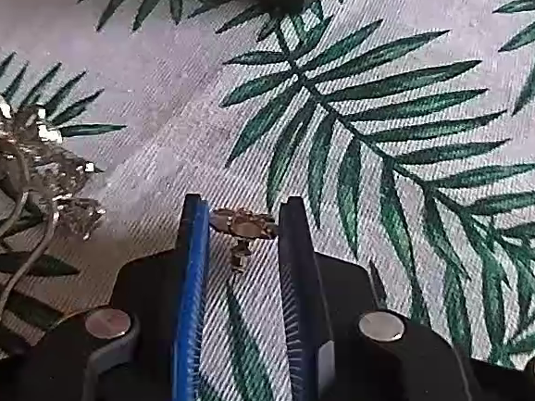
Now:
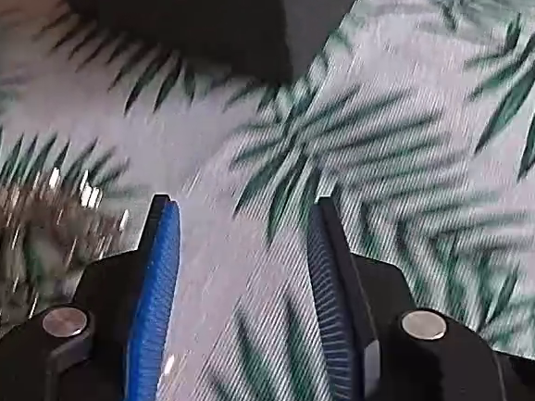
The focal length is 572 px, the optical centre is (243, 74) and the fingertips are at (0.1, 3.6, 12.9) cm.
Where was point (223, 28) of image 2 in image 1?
out of view
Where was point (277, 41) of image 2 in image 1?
out of view
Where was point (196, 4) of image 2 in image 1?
out of view
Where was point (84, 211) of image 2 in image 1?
[41, 149]
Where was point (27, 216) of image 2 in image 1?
out of view
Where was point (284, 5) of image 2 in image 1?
out of view
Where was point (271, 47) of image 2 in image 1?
out of view
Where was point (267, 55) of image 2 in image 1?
out of view
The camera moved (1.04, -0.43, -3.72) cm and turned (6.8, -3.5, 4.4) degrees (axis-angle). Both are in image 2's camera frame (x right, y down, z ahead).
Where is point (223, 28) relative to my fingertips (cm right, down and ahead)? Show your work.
Same point in image 1: out of view, so can't triangulate
Depth by eye ≈ 21.6 cm
Right of the camera = (x - centre x) * depth / focal length = (223 - 243) * 21.6 / 572 = -0.8 cm
Down from the camera = (y - centre y) * depth / focal length = (28 - 74) * 21.6 / 572 = -1.7 cm
From the fingertips = (right, down, depth) - fingertips = (-0.8, -1.7, 21.6) - (0.1, 3.6, 12.9) = (-0.9, -5.3, 8.7) cm
Between the fingers? no
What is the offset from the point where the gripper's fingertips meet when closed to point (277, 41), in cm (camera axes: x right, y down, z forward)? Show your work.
Same point in image 1: out of view, so can't triangulate
Depth by eye ≈ 20.5 cm
Right of the camera = (x - centre x) * depth / focal length = (277 - 243) * 20.5 / 572 = 1.2 cm
Down from the camera = (y - centre y) * depth / focal length = (41 - 74) * 20.5 / 572 = -1.2 cm
From the fingertips = (right, down, depth) - fingertips = (1.2, -1.2, 20.5) - (0.1, 3.6, 12.9) = (1.1, -4.8, 7.6) cm
Between the fingers? no
